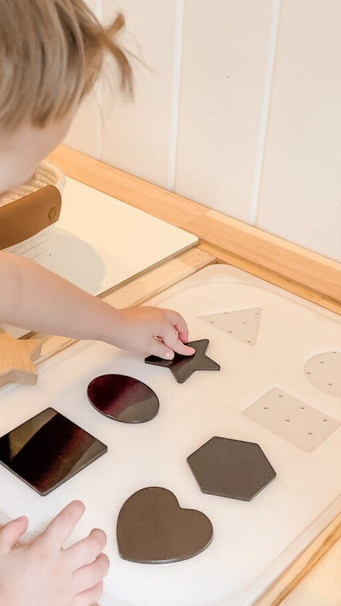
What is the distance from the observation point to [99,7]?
0.97 m

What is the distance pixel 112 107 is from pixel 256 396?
1.61 ft

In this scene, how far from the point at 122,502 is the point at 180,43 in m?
0.56

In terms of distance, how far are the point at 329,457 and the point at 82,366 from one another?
224 millimetres

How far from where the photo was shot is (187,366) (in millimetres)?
705

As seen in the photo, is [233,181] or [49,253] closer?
[49,253]

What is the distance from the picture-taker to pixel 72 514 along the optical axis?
538 millimetres

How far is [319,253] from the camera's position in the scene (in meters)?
0.90

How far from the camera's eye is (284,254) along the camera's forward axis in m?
0.88

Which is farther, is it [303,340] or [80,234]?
[80,234]

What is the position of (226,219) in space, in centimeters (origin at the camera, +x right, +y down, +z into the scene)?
(7, -10, 95)

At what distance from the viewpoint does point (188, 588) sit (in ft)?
1.71

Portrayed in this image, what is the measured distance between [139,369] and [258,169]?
319 millimetres

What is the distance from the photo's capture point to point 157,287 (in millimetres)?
818

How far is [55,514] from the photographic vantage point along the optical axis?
563 mm

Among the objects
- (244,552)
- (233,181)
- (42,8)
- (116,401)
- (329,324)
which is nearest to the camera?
(42,8)

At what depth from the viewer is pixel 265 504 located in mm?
585

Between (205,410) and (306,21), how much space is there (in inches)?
16.0

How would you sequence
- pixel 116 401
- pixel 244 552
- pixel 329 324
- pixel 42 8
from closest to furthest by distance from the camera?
1. pixel 42 8
2. pixel 244 552
3. pixel 116 401
4. pixel 329 324

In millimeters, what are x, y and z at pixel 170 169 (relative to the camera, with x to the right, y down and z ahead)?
(0, -172, 1004)

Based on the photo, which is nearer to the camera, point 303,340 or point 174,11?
point 303,340

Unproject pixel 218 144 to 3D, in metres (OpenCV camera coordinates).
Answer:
(0.06, -0.19, 0.93)

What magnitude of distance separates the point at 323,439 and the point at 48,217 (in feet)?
1.06
